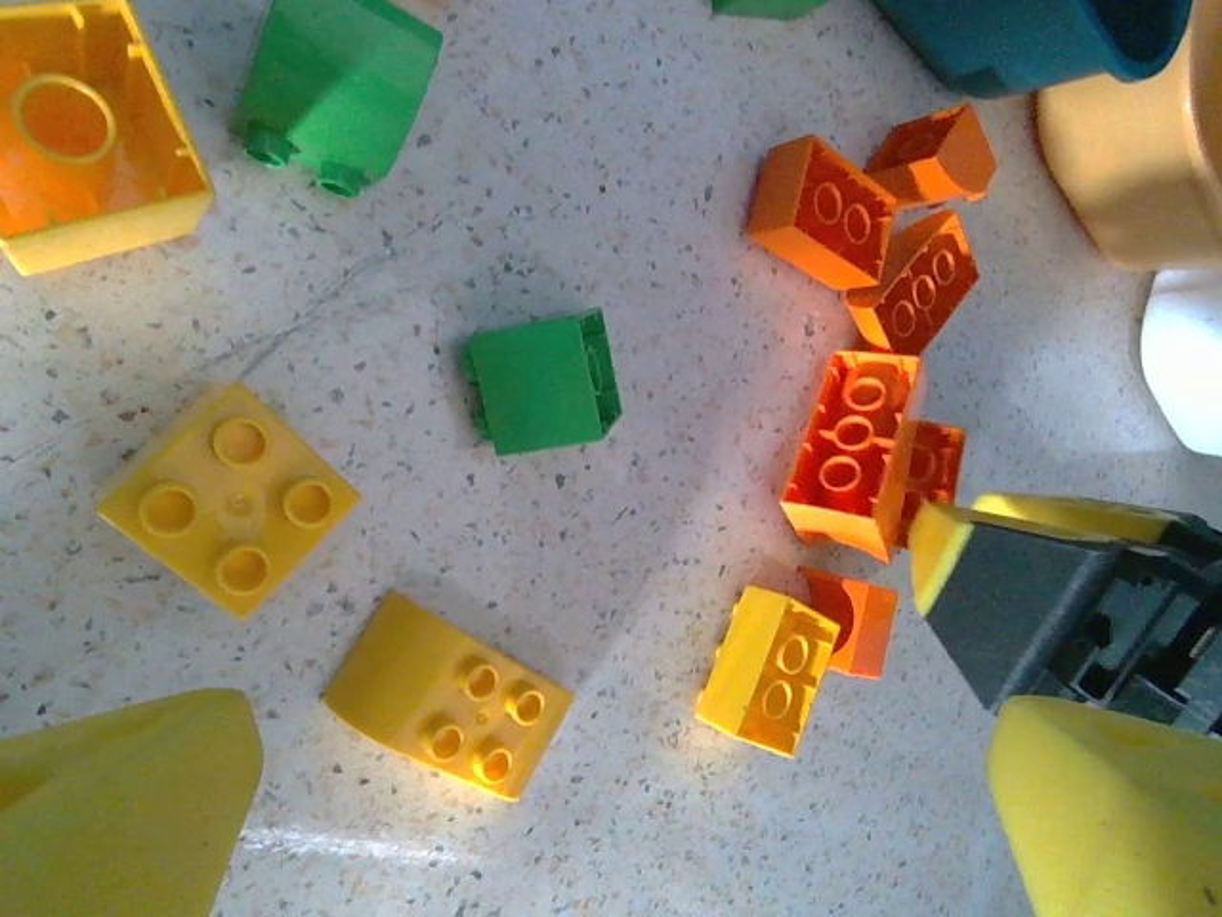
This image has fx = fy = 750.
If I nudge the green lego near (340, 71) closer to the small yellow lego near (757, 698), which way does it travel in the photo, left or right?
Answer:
Right.
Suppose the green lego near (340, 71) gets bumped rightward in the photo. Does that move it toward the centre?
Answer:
Yes.
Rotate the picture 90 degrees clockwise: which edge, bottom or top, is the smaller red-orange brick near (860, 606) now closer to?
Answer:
Bottom.
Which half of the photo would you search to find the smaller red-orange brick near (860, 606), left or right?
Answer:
Right.
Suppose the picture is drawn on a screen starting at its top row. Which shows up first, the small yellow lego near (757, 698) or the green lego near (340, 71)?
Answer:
The green lego.
